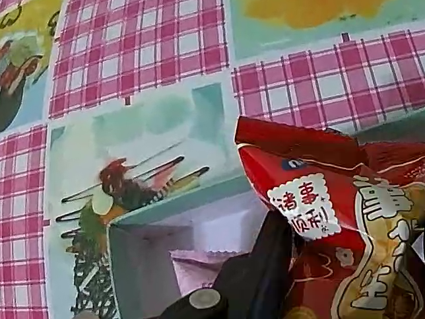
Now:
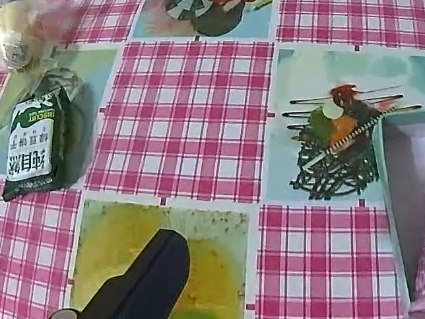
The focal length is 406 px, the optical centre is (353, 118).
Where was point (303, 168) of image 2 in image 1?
[80, 288]
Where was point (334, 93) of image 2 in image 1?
[103, 176]
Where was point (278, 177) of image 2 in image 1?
[60, 303]
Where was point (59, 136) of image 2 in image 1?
out of view
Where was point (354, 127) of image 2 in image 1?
hidden
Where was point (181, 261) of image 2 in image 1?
on the gripper
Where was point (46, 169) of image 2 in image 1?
out of view
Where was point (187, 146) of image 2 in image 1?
out of view
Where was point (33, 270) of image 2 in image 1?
out of view
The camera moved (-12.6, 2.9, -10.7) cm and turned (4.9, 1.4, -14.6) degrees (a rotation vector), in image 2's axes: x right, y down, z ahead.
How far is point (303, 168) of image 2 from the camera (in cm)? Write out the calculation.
In image 1: (80, 288)
Lens distortion: too large to triangulate
Depth ≈ 25.1 cm
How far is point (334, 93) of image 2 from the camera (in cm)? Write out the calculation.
In image 1: (103, 176)
Lens distortion: too large to triangulate
Depth ≈ 28.2 cm
